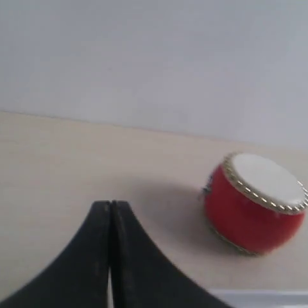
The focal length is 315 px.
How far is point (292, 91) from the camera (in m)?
0.70
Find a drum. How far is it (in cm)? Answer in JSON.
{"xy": [253, 208], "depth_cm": 43.0}
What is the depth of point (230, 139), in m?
0.76
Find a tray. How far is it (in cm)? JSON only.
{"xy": [265, 298], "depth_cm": 41.4}
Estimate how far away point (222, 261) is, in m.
0.45
